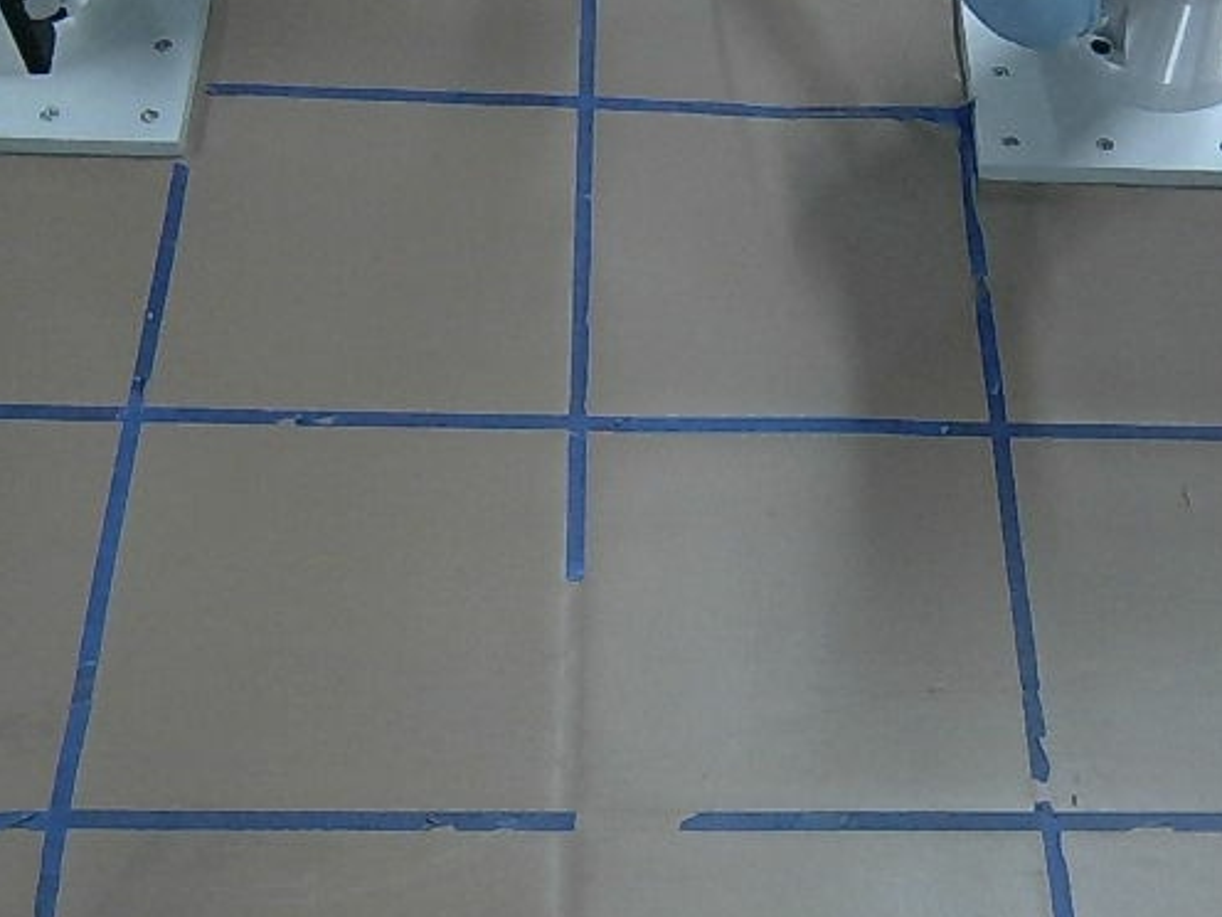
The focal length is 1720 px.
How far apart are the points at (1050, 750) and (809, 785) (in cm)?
12.7
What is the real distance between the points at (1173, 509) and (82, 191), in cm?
67.3
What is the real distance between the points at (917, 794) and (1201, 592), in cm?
20.4
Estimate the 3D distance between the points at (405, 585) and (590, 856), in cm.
18.2
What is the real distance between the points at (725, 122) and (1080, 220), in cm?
23.2
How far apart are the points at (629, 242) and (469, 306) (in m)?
0.106
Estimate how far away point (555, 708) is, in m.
0.881
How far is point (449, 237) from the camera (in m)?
1.032
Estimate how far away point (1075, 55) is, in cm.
109.6
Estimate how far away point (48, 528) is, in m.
0.917
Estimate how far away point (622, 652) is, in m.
0.901
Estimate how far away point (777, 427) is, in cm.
97.8
